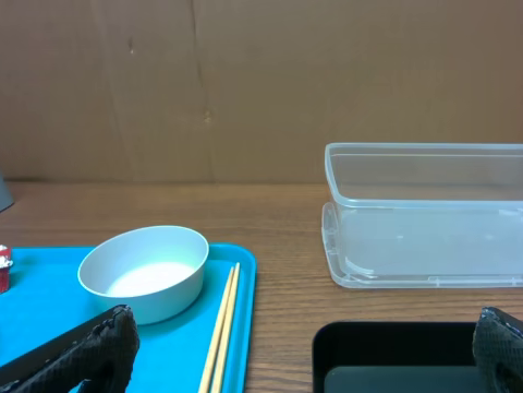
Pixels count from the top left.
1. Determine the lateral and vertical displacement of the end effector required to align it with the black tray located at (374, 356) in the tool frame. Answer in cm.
Right 5.6 centimeters; down 16.8 centimeters.
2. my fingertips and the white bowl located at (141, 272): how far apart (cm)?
35.4 centimeters.
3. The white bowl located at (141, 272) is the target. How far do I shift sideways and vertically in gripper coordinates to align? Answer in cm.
Left 18.4 centimeters; down 17.1 centimeters.
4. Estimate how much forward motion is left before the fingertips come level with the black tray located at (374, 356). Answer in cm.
13.6 centimeters.
